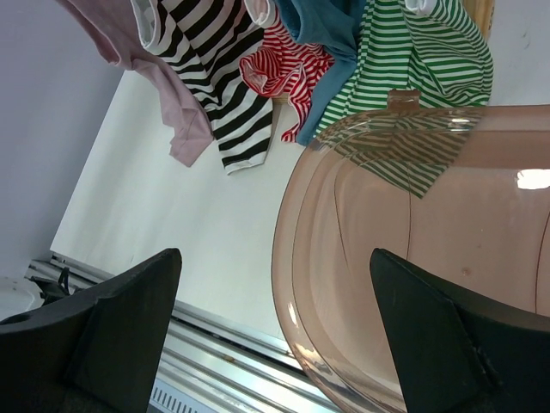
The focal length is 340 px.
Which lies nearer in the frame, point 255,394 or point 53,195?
point 255,394

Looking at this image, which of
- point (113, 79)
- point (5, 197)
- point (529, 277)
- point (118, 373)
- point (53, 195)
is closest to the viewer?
point (118, 373)

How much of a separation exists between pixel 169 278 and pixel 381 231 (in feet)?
1.259

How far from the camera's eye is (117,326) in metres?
0.091

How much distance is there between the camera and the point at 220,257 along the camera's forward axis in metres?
0.576

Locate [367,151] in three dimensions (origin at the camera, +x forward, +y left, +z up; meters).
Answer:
(0.485, -0.128, 0.084)

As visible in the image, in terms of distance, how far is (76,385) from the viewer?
72 millimetres

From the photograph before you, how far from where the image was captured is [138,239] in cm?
67.5

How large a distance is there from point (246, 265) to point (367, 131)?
279mm

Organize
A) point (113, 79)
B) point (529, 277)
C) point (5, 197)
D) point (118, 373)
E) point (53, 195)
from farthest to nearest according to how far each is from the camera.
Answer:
point (113, 79)
point (53, 195)
point (5, 197)
point (529, 277)
point (118, 373)

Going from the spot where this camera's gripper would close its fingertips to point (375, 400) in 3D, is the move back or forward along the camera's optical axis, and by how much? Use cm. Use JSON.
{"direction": "forward", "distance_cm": 20.2}

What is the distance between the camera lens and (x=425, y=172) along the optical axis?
0.462 m

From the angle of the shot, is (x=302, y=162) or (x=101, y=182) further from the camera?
(x=101, y=182)

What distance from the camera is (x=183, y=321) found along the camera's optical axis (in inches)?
22.53

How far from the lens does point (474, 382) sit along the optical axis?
0.071 meters

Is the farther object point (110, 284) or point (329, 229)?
point (329, 229)

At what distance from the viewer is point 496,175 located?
42.4cm

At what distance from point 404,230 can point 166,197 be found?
17.95 inches

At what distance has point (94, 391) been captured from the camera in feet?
0.262

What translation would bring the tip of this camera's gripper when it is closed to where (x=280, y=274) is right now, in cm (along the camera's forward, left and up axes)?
(25.1, -0.4, -5.7)

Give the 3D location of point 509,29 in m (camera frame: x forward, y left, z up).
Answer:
(0.475, -0.329, 0.257)

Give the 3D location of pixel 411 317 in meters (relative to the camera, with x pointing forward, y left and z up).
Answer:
(0.105, -0.042, -0.033)

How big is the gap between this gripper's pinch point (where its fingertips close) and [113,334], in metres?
0.075

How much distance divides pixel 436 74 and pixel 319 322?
0.330 meters

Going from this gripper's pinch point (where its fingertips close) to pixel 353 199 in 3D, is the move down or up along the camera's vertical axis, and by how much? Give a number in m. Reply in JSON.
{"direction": "up", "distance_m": 0.036}

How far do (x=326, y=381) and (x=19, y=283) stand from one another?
478mm

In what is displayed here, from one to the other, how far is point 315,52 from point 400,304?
439 mm
